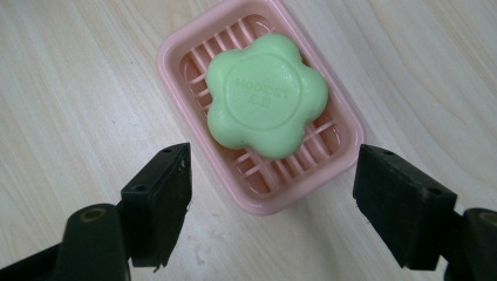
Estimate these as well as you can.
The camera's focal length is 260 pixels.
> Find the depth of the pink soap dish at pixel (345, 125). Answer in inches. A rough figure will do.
6 inches.
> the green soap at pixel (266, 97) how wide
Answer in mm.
60 millimeters.
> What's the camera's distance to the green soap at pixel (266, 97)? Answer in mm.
125 millimeters.
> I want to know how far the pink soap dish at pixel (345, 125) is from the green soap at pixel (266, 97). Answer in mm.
51 millimeters.
